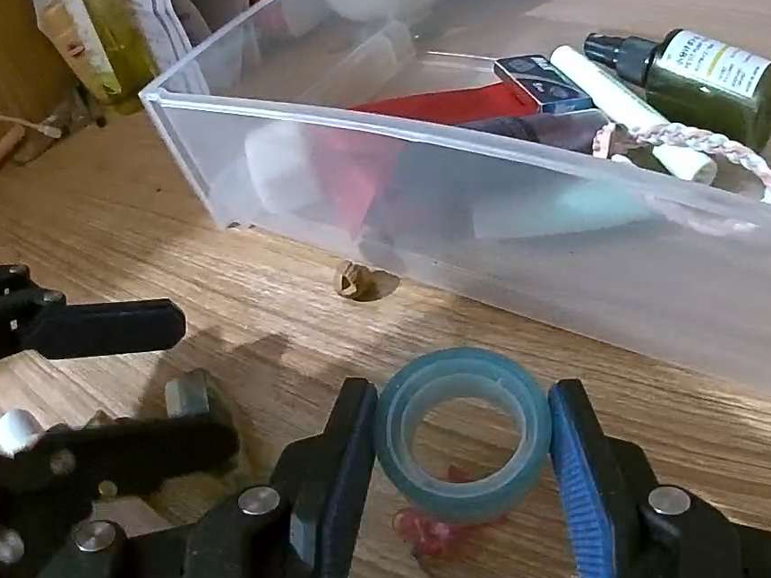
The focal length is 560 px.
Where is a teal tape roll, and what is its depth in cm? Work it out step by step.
Location: (449, 375)
Endpoints: (402, 492), (525, 370)
Apparent size = √((525 - 402)² + (492 - 370)²) = 173 px
Real size ≈ 3.8 cm
Depth = focal length × real size / apparent size = 560 × 3.8 / 173 = 12.3 cm
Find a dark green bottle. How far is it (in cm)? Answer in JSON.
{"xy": [703, 83], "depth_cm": 19.6}
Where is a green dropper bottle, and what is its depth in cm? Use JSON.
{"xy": [126, 75], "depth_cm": 34.4}
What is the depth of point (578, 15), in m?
0.25
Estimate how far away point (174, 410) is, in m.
0.15
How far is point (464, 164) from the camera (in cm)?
13.5
